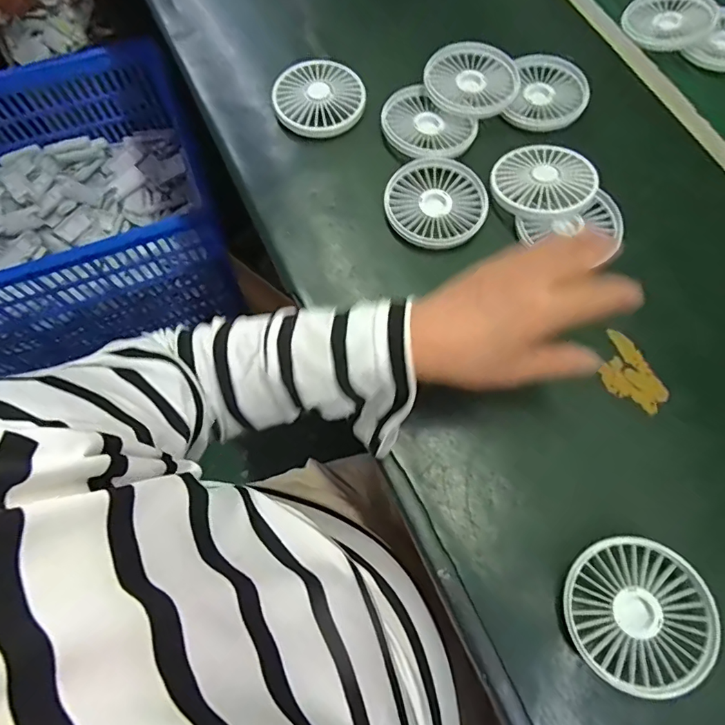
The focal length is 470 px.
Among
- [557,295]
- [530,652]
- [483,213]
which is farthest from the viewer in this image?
[483,213]

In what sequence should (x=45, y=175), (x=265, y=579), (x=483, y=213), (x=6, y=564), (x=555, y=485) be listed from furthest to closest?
(x=45, y=175) > (x=483, y=213) > (x=555, y=485) > (x=265, y=579) > (x=6, y=564)

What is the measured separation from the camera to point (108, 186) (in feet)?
3.463

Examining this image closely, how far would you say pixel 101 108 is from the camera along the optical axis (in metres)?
1.033

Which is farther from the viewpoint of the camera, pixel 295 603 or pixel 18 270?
pixel 18 270

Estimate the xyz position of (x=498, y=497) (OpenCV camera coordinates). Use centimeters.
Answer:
(9.8, 9.8, 34.1)

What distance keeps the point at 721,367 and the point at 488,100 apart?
0.308 metres

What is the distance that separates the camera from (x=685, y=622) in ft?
0.979

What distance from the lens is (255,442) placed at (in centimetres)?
108.4

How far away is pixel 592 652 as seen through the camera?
0.300 m

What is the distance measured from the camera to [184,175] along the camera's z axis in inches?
42.64

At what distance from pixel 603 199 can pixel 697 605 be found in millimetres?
319

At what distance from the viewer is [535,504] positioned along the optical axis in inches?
13.61

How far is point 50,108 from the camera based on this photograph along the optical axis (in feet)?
3.211

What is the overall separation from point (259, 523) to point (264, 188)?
0.316 meters

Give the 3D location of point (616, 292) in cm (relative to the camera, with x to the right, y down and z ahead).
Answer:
(15.9, -4.4, 29.4)

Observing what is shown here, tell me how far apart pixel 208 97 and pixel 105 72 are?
0.720 metres

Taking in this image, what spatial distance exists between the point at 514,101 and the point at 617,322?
238mm

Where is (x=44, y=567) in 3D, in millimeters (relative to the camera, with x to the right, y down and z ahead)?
(-102, 66, 151)

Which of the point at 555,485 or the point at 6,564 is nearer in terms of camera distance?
the point at 6,564

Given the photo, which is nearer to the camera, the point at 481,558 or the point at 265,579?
the point at 265,579

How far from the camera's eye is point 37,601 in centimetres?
14.4

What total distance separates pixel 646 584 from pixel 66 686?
324 millimetres
